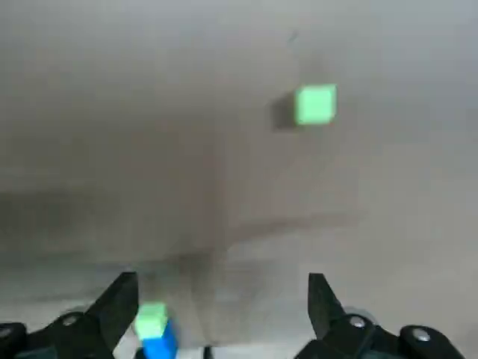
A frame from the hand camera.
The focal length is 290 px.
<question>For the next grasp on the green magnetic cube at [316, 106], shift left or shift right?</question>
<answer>Right</answer>
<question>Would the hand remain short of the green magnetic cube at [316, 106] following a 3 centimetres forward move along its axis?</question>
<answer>Yes</answer>
